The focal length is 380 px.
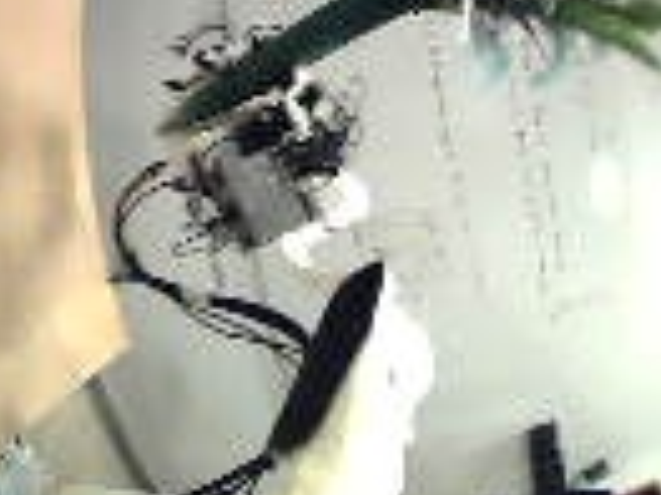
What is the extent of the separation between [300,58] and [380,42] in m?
0.880

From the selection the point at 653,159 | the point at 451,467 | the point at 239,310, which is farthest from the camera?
the point at 451,467

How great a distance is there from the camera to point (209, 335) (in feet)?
4.243

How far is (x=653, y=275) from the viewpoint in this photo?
102.2cm

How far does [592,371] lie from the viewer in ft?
3.698

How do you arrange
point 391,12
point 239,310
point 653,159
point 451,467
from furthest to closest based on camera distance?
point 451,467, point 653,159, point 239,310, point 391,12

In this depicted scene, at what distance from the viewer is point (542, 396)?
1167 mm

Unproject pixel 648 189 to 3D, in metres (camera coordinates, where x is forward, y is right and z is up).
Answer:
(0.957, 1.024, 0.144)

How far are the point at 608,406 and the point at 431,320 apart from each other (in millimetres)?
795

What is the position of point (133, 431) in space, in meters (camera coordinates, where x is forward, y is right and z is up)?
(1.446, -0.806, -0.751)

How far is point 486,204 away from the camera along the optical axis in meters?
1.060

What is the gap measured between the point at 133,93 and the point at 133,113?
0.064 metres

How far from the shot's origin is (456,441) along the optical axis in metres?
1.237

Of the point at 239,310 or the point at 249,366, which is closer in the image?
the point at 239,310

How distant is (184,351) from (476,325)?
3.167 feet

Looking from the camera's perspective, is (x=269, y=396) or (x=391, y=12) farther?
(x=269, y=396)

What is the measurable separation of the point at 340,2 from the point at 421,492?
156.7 cm

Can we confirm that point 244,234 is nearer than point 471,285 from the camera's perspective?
Yes

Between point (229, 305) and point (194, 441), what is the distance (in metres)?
1.263

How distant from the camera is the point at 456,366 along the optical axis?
1172mm

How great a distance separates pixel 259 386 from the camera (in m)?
1.318

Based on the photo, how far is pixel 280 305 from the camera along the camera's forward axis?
1.232 metres

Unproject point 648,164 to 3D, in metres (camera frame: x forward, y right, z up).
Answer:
(0.937, 1.020, 0.228)
